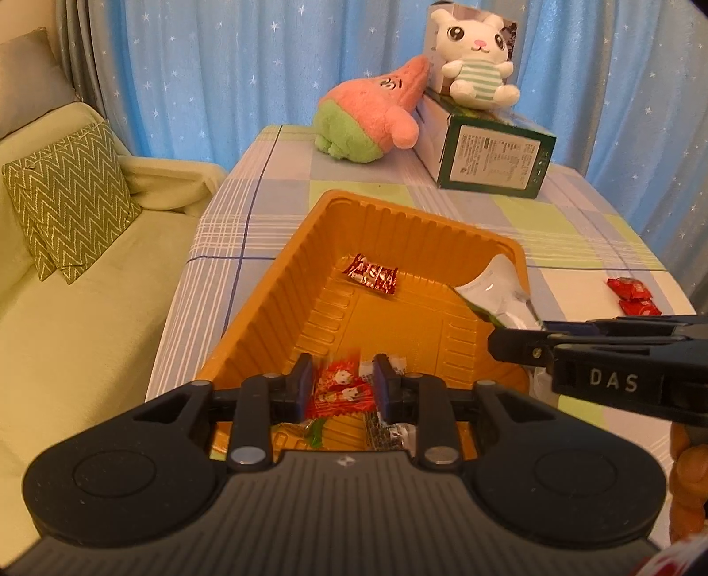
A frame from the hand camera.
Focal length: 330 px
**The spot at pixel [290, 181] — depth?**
about 47.3 cm

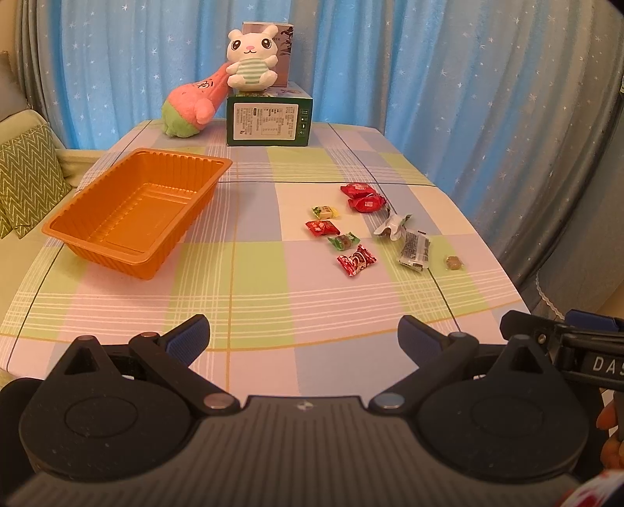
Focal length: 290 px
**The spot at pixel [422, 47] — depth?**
about 74.9 cm

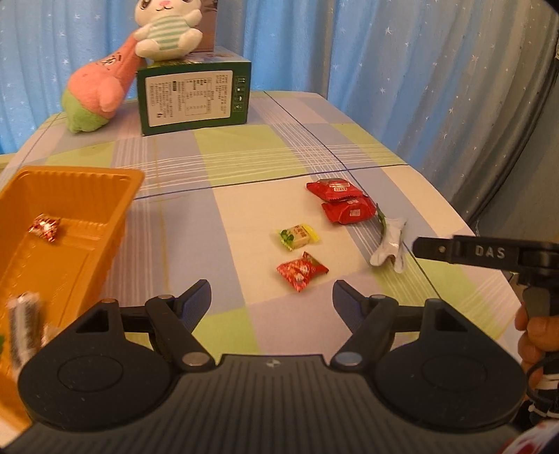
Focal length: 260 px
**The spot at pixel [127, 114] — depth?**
about 47.6 cm

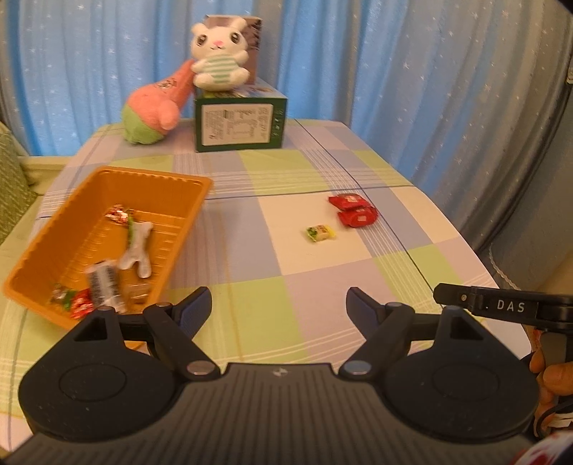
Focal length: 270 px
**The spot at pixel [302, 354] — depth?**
about 26.9 cm

